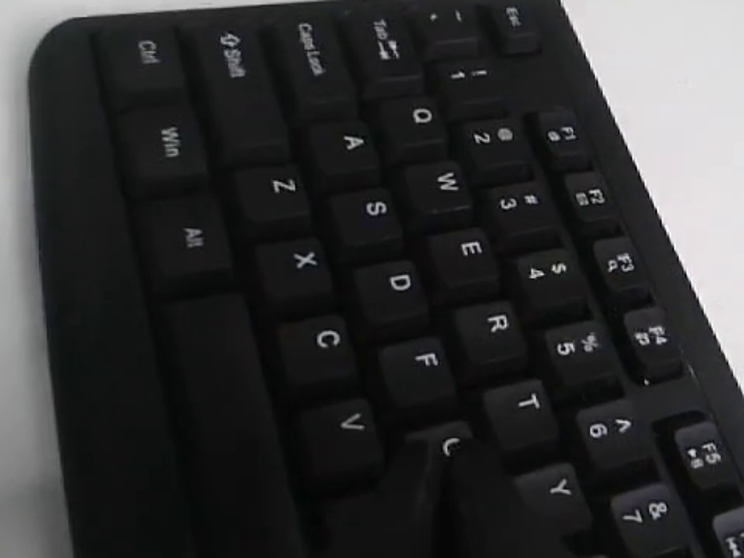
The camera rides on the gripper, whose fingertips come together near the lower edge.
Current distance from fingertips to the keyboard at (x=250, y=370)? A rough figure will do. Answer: 0.06 m
